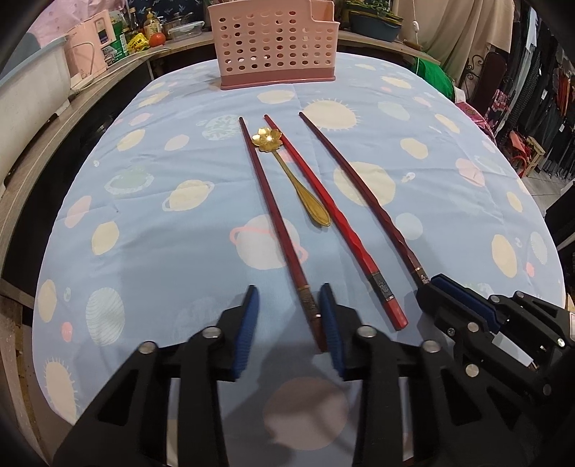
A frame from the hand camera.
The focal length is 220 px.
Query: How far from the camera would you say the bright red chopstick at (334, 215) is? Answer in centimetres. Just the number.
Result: 15.4
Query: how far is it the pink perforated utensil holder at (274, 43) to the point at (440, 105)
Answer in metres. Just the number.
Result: 0.308
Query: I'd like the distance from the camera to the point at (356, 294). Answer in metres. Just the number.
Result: 0.128
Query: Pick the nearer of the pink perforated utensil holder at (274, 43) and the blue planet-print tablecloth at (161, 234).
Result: blue planet-print tablecloth
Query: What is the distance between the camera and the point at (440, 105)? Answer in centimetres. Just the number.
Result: 28.4
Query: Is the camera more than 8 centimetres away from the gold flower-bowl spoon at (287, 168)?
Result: Yes
